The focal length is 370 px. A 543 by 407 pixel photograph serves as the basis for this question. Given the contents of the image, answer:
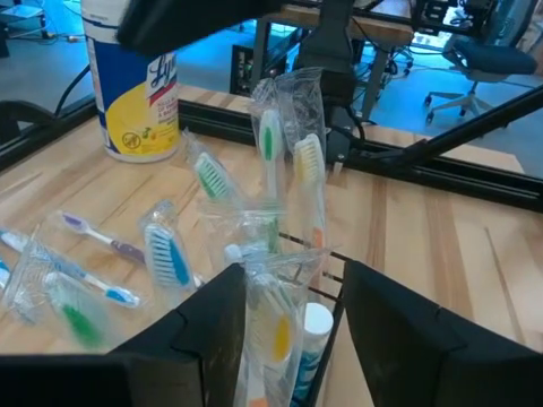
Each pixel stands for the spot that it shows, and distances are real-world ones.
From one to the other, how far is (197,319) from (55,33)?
14.484 ft

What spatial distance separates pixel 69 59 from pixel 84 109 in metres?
3.138

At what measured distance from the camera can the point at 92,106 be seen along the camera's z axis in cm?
60.1

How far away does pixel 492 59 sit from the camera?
8.780 feet

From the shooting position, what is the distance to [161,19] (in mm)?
185

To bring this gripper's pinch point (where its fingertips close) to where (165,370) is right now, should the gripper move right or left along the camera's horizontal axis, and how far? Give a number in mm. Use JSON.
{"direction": "left", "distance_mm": 20}

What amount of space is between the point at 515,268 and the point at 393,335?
0.445 metres

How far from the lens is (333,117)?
0.540 m

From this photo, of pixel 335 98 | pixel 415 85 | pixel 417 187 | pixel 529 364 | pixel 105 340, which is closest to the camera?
pixel 529 364

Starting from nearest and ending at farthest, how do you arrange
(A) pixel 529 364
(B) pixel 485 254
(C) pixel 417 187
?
(A) pixel 529 364
(B) pixel 485 254
(C) pixel 417 187

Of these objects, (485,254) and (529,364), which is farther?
(485,254)

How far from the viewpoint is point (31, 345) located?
28.8 centimetres

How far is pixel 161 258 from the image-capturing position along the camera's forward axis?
160 millimetres

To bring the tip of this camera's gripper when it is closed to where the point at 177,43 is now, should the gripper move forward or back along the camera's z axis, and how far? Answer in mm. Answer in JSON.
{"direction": "forward", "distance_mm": 84}

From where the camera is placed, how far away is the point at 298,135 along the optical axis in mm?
217

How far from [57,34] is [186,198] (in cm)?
404.3

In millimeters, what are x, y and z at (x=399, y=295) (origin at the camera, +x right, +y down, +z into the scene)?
(28, 20, 81)

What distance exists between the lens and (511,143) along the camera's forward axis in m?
2.855

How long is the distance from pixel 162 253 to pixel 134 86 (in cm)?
35.7

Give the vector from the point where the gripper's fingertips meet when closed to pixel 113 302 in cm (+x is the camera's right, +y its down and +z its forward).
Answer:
(-15.2, 7.0, 22.0)

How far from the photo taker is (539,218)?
1.705 feet

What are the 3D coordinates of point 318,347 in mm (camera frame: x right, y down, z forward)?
(28, 86, 217)

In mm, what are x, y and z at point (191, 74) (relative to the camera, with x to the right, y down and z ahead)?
(-656, -1061, 2997)

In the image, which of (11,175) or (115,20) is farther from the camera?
(11,175)

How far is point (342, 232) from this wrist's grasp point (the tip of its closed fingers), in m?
0.346

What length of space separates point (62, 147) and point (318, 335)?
48.1cm

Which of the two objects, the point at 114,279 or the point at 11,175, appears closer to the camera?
the point at 114,279
